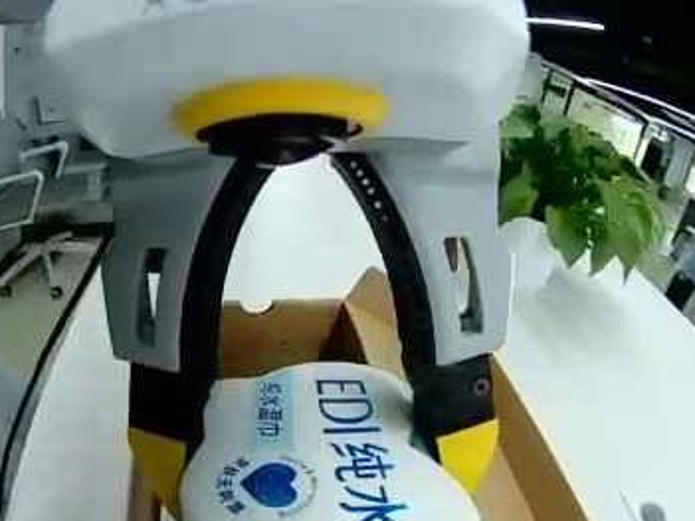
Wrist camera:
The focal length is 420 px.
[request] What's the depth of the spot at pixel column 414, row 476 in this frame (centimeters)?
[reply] 9 centimetres
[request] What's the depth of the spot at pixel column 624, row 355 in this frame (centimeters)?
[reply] 55 centimetres
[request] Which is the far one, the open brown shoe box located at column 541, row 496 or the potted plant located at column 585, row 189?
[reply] The potted plant
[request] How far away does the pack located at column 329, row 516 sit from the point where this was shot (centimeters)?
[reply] 8 centimetres
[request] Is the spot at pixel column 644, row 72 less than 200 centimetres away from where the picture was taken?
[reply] No
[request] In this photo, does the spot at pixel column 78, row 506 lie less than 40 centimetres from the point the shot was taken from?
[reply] Yes
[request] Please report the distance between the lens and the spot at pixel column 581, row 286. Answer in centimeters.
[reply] 74 centimetres
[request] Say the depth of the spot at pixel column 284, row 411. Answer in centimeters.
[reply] 12 centimetres
